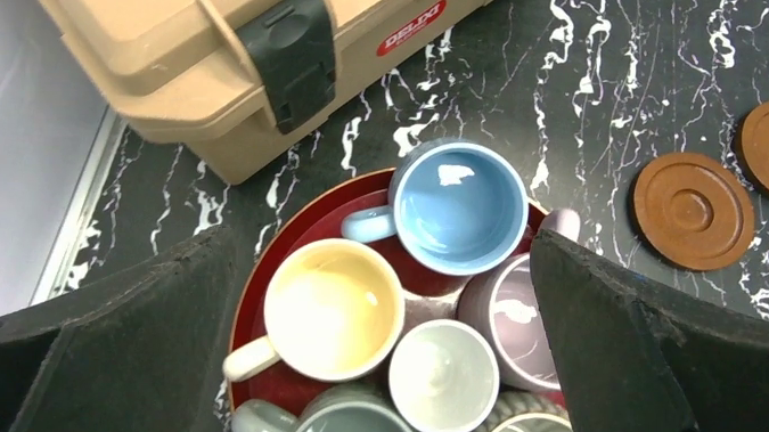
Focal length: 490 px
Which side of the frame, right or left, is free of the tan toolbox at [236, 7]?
right
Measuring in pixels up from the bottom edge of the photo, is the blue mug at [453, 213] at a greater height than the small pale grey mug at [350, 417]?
yes
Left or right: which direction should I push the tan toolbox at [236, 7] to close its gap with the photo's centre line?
right
